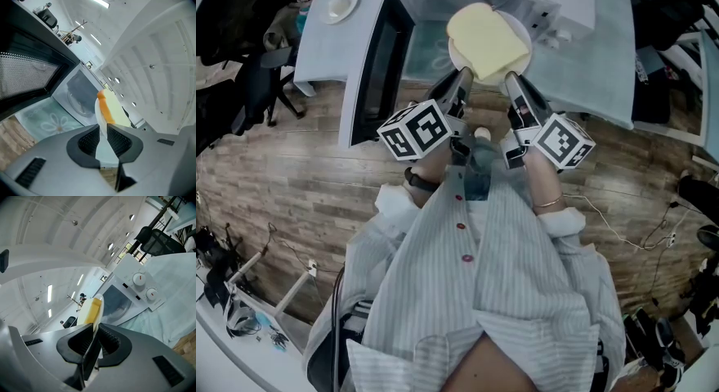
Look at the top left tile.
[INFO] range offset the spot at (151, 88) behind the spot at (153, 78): 0.51 m
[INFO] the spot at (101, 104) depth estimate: 0.13 m
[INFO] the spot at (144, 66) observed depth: 2.25 m
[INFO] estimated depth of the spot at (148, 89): 2.98 m
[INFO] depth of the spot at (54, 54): 0.09 m
